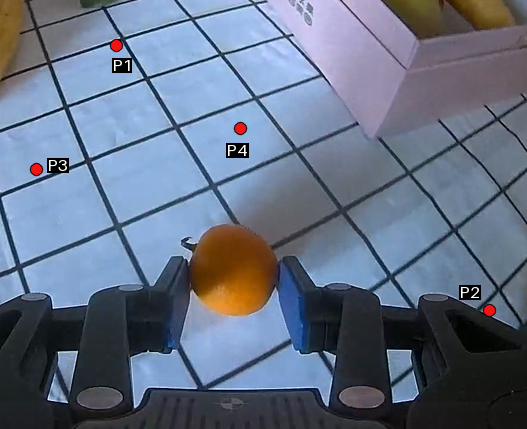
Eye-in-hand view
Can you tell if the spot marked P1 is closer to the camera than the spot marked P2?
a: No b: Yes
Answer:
a
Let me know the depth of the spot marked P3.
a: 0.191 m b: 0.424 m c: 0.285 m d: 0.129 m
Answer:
a
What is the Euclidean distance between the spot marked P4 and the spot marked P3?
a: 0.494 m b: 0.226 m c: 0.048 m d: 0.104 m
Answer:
d
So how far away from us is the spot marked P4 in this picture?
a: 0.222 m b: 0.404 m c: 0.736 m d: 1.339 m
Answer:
a
